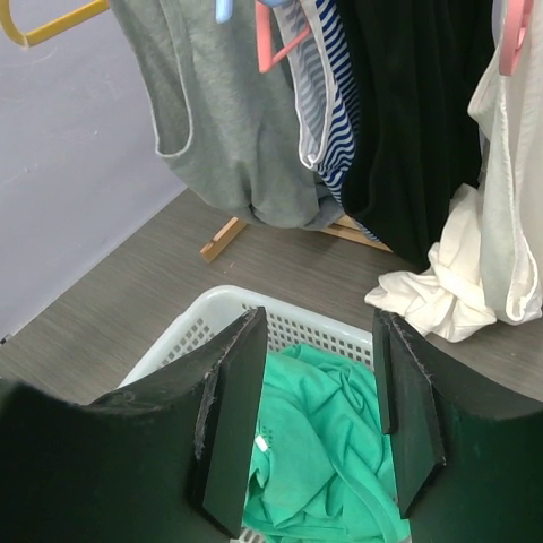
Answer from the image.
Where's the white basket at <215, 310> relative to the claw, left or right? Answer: Left for the white basket at <215, 310>.
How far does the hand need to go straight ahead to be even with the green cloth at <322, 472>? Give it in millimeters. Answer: That'd be 33 millimeters.
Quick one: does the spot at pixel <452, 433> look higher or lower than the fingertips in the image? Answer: In the image, the spot at pixel <452, 433> appears lower than the fingertips.
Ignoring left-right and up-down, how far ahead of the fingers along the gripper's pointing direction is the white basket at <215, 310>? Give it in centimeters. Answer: About 22.8 centimeters.
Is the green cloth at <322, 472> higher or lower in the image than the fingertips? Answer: In the image, the green cloth at <322, 472> appears lower than the fingertips.
